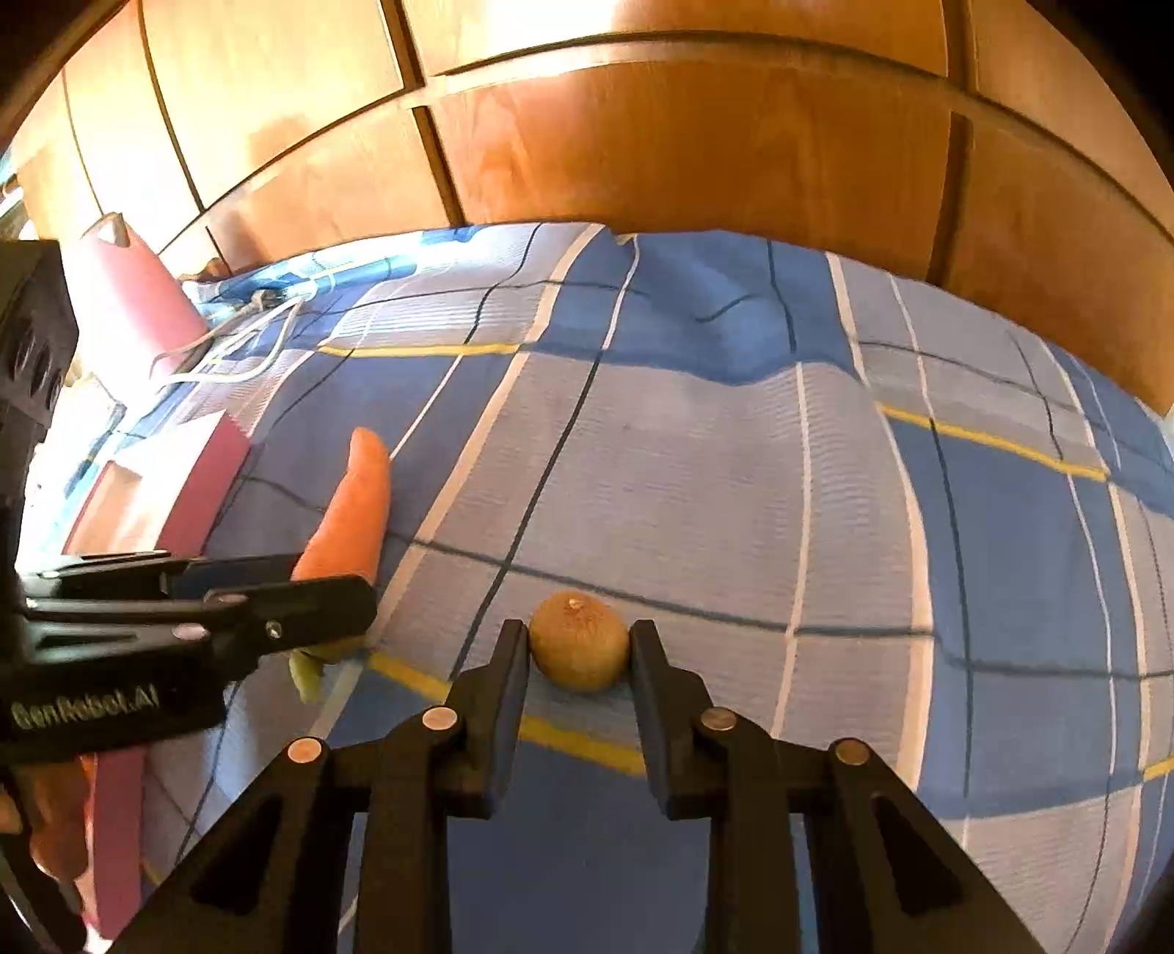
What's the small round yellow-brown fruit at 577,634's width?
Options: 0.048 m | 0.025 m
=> 0.025 m
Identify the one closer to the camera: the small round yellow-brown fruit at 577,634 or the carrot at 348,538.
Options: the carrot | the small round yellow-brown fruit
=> the small round yellow-brown fruit
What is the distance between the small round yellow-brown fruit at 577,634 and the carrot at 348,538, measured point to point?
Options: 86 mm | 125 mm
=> 86 mm
